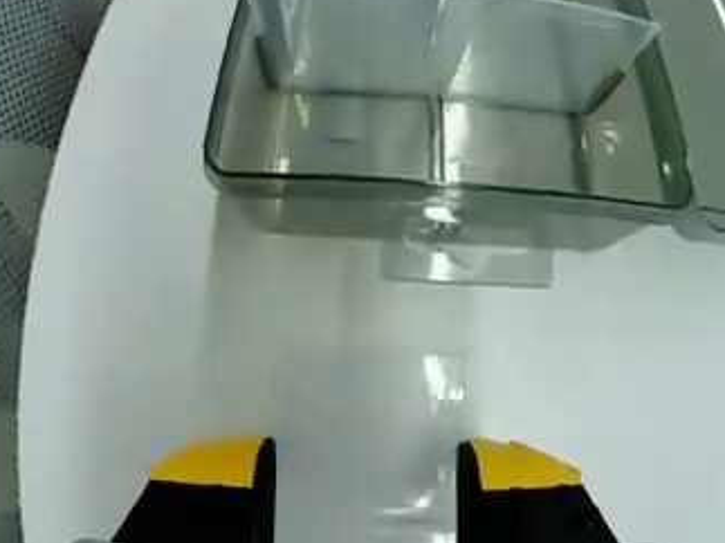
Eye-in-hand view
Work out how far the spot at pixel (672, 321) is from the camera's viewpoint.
134 millimetres
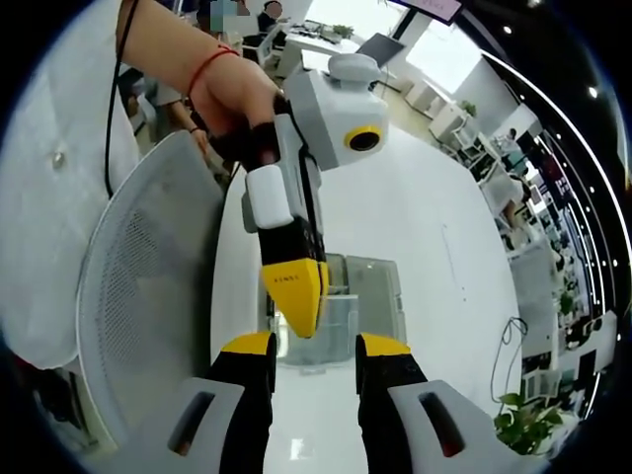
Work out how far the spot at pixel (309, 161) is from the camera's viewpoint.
155 millimetres
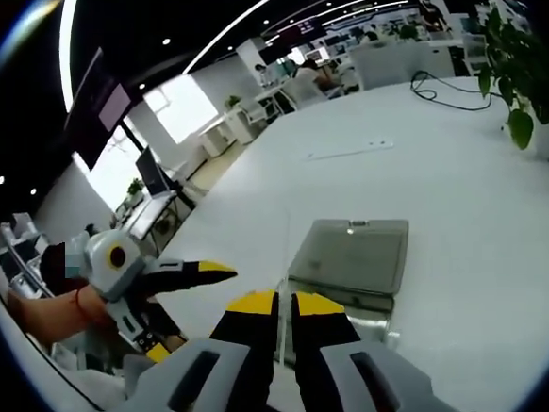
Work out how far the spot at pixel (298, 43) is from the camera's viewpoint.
2016 millimetres
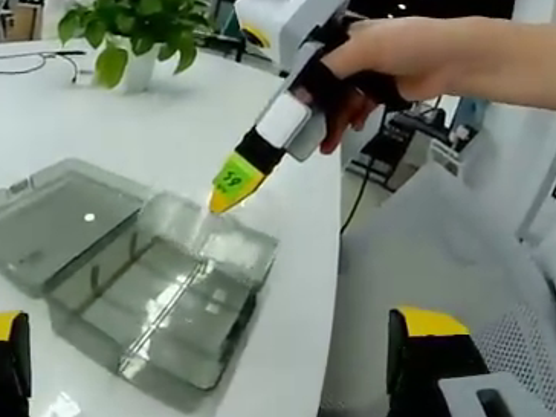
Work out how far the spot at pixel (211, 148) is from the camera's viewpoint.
514 millimetres
